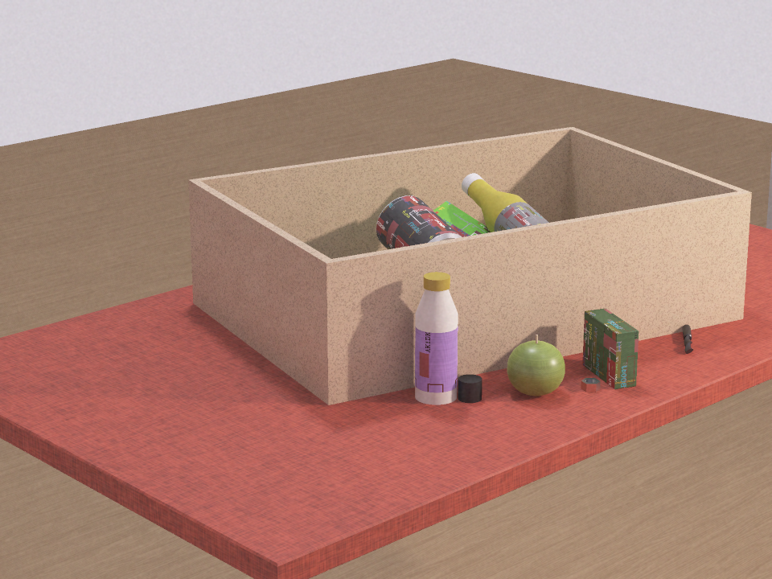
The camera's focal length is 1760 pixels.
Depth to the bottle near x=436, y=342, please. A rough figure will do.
Around 2.0 metres
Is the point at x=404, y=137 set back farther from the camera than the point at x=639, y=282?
Yes
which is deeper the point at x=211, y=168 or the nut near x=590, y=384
The point at x=211, y=168
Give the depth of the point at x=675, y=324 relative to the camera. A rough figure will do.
Around 2.2 metres
